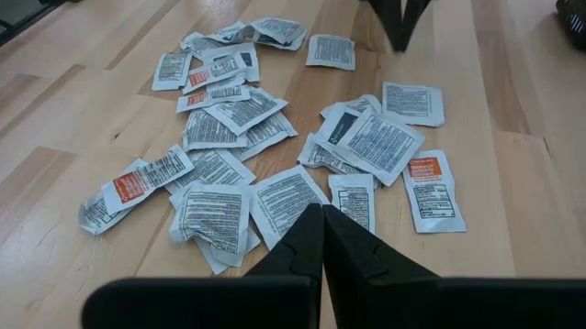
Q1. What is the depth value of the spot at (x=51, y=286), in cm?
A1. 17.1cm

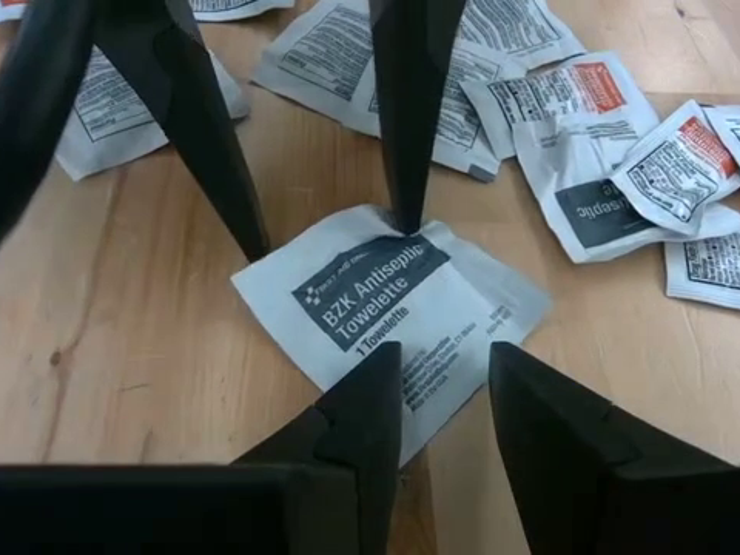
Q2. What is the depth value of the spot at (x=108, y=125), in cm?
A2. 14.5cm

